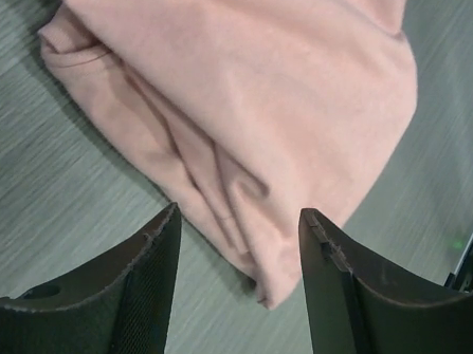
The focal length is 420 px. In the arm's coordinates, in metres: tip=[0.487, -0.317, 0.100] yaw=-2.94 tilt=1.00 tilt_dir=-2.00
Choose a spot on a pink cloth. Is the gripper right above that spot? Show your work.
Pink cloth: at (228, 40)
Where the gripper would land: (142, 183)
Offset right in the image ≈ 0.016 m
Offset up in the image ≈ 0.064 m
Image right, in the arm's axes = (cos(yaw), sin(yaw)) = (cos(-2.94), sin(-2.94)) = (-0.980, -0.200)
Image up, in the arm's axes = (-sin(yaw), cos(yaw)) = (0.200, -0.980)
Move = offset right × image right + offset up × image up = 0.016 × (-0.980, -0.200) + 0.064 × (0.200, -0.980) = (-0.003, -0.066) m
Target = tip + move = (0.487, -0.317) + (-0.003, -0.066) = (0.484, -0.383) m
Length of the move = √((-0.003)² + (-0.066)²) = 0.066 m
Lined up (within 0.02 m)? 0.066 ≥ 0.02, so no
